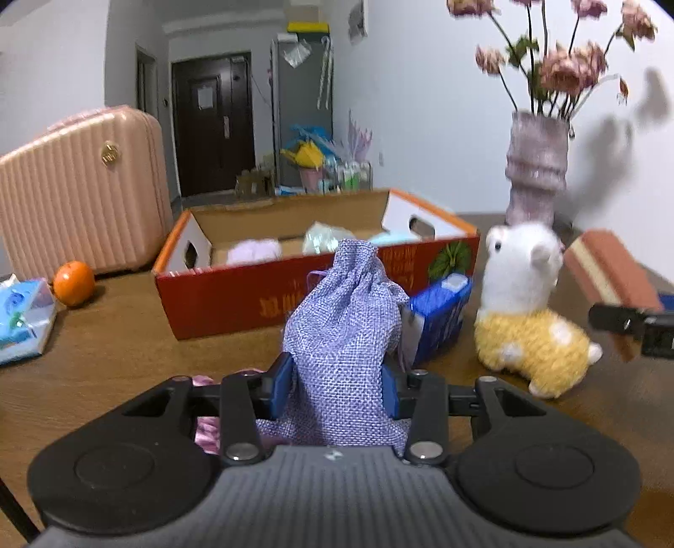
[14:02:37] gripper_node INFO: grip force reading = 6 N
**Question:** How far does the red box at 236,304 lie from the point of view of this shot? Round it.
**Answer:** 0.26 metres

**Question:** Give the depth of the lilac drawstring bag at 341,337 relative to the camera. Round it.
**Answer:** 0.15 metres

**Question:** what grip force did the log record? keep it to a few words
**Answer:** 6 N

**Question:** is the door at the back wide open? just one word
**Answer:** no

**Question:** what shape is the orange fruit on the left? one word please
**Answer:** round

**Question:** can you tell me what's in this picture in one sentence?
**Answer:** a black gripper is at a lilac drawstring bag on a wooden surface, with a red open box, a plush alpaca, a pink case, an orange and a vase of flowers around it.

